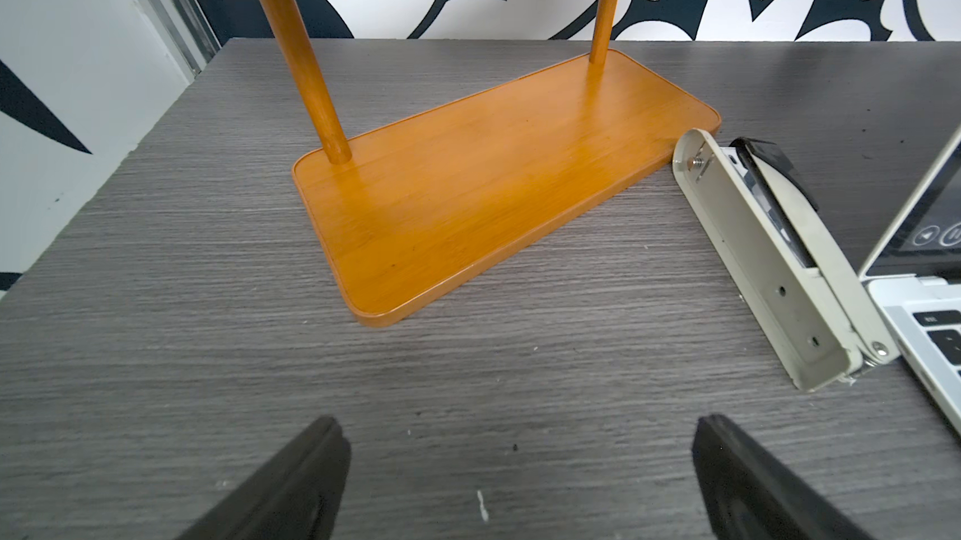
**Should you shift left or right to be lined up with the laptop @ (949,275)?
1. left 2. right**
2

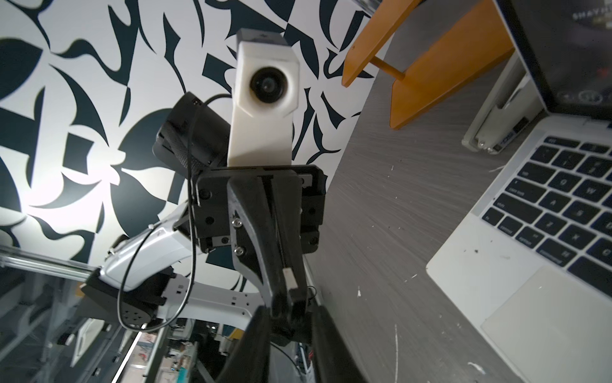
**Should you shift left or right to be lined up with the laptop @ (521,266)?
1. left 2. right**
2

